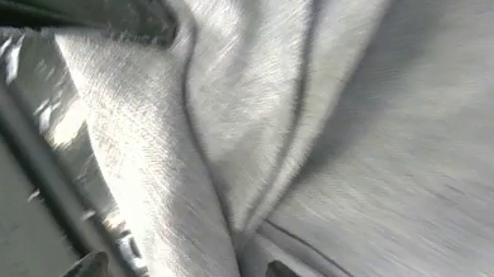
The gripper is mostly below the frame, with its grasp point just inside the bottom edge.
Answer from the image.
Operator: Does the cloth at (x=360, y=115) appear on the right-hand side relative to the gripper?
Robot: Yes
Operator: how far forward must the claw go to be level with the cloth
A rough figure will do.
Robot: ~0.04m
